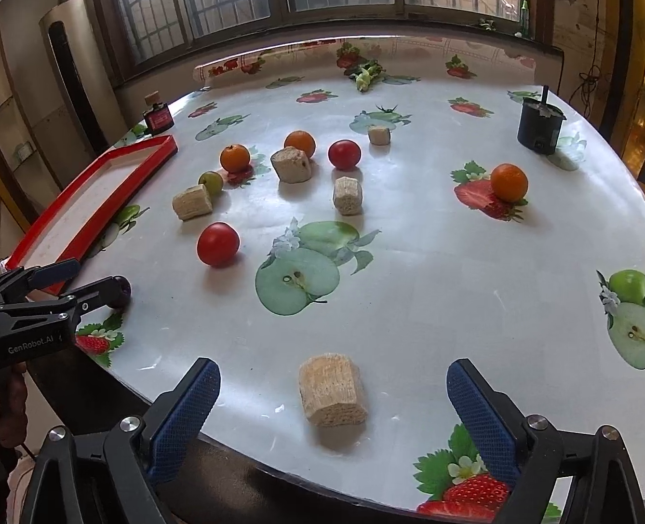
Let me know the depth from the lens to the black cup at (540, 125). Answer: It's roughly 10.5 in from the lens.
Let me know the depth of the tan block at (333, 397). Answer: It's roughly 4.8 in from the lens.
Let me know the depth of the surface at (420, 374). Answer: It's roughly 5.8 in from the lens.
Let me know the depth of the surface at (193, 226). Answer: It's roughly 10.6 in from the lens.
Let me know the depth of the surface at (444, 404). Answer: It's roughly 5.2 in from the lens.
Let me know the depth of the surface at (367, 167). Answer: It's roughly 11.5 in from the lens.
